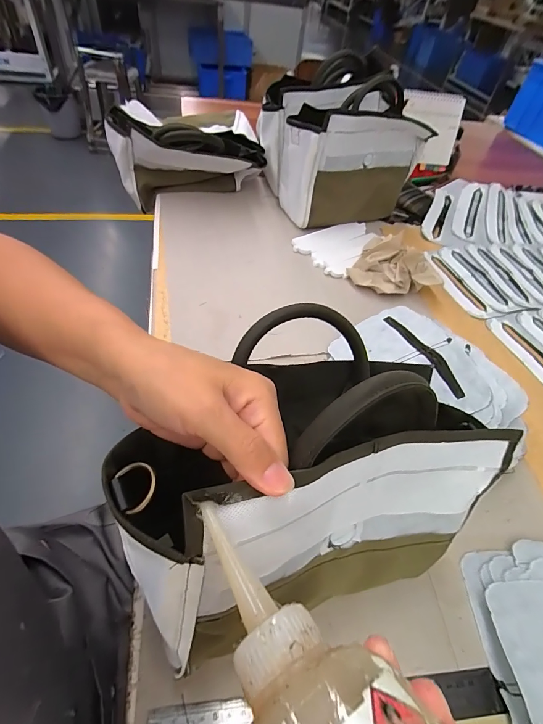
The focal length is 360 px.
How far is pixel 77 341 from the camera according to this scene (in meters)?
0.22

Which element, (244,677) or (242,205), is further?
(242,205)

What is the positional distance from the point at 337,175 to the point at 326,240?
115 mm

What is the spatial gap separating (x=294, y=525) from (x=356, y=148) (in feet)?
2.16

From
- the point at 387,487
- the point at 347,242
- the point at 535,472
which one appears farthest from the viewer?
the point at 347,242

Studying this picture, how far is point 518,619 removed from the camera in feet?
1.05

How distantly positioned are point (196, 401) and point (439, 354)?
356mm

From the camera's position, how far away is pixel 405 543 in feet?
0.90

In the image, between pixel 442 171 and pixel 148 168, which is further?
pixel 442 171

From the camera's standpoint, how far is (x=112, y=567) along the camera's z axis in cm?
44.9

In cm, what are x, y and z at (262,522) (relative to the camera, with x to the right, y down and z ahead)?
(-0.5, 8.3, 18.3)

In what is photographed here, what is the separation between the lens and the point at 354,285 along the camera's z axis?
2.064 ft

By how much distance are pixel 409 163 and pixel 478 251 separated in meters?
0.23

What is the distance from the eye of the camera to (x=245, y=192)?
2.589 ft

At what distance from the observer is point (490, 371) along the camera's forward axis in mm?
427

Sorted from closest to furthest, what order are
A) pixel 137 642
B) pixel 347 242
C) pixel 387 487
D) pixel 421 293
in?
pixel 387 487, pixel 137 642, pixel 421 293, pixel 347 242

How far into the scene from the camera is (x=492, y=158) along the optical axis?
1268 mm

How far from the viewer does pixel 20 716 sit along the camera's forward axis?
0.20 metres

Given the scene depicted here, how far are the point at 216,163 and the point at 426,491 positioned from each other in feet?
2.18

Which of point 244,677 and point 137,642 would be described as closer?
point 244,677

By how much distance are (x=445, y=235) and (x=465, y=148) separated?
73.2 centimetres

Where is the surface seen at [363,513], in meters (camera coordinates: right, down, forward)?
(0.064, 0.106, 0.250)

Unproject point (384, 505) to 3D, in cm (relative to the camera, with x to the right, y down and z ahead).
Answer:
(8.1, 10.3, 25.4)
